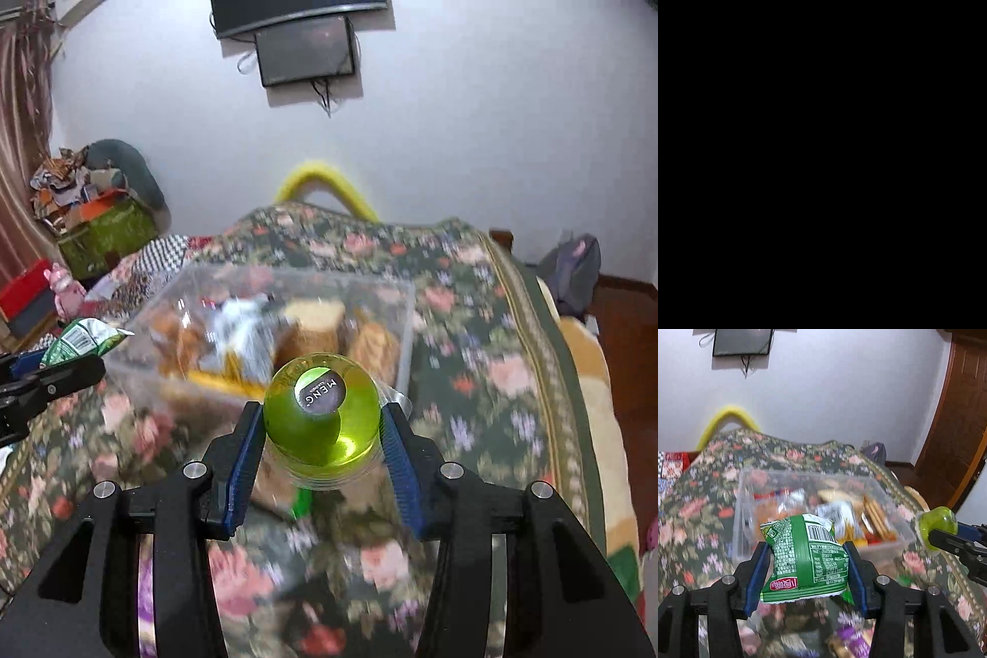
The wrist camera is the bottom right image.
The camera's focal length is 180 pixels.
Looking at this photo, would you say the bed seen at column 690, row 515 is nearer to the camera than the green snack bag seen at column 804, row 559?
no
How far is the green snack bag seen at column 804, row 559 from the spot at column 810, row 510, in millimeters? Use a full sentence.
Going straight from the green snack bag seen at column 804, row 559 to the spot at column 810, row 510 covers 134 mm.
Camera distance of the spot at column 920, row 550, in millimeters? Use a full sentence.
Looking through the camera, the spot at column 920, row 550 is about 318 mm away.
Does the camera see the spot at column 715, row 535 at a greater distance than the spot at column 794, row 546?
yes
